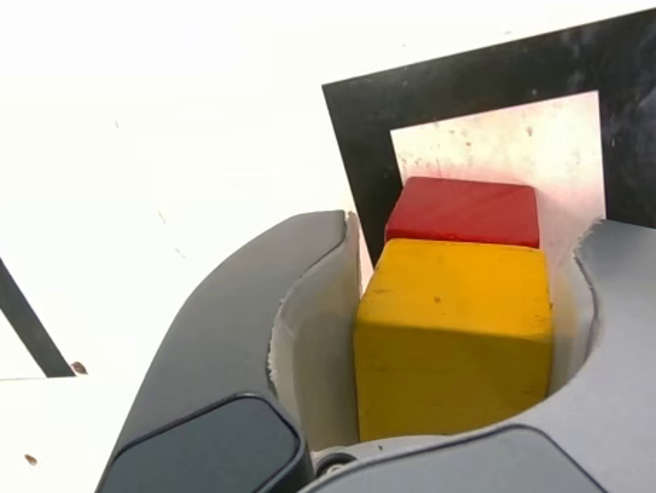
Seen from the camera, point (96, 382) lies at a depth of 282 millimeters.
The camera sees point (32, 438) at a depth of 324 millimeters.
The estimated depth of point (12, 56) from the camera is 204 millimeters.
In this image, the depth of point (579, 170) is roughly 165 millimeters.
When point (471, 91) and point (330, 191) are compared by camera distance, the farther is point (330, 191).
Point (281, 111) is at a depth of 184 millimeters.
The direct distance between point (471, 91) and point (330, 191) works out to 57 millimeters.
